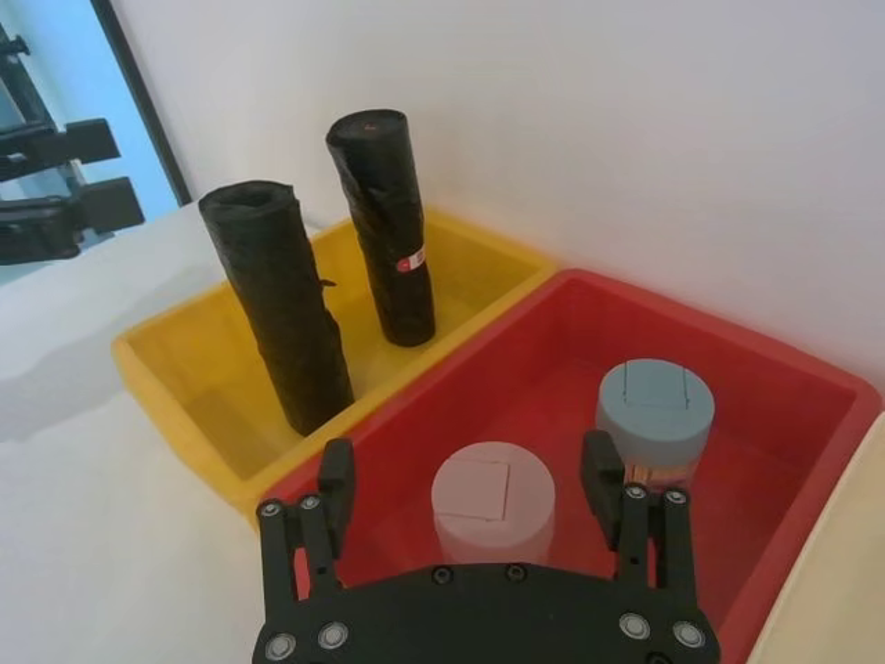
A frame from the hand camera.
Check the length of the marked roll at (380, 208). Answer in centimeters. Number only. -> 16.3
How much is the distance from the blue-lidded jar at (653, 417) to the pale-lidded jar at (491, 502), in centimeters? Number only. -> 8.1
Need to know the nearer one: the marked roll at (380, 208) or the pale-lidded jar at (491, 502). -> pale-lidded jar
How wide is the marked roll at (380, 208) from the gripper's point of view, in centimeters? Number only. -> 4.4
